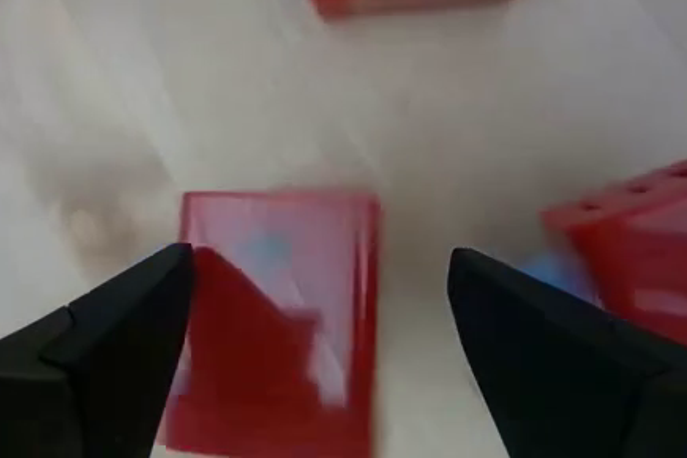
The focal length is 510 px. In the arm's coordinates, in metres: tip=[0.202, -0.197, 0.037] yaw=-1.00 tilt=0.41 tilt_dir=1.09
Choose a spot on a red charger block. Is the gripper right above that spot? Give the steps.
Red charger block: pixel (272, 387)
Going straight down, the gripper lands at: (318, 267)
Offset right in the picture ≈ -0.010 m
Offset up in the picture ≈ -0.025 m
Picture right, in the arm's axes = (cos(yaw), sin(yaw)) = (cos(-1.00), sin(-1.00)) = (0.540, -0.841)
Picture up, in the arm's axes = (-sin(yaw), cos(yaw)) = (0.841, 0.540)
Move = offset right * picture right + offset up * picture up = -0.010 * (0.540, -0.841) + (-0.025) * (0.841, 0.540) = (-0.026, -0.005) m
Goal = tip + move = (0.202, -0.197) + (-0.026, -0.005) = (0.176, -0.202) m
Length of the move = sqrt((-0.026)^2 + (-0.005)^2) = 0.026 m
Lined up (within 0.02 m)? 0.026 >= 0.02, so no
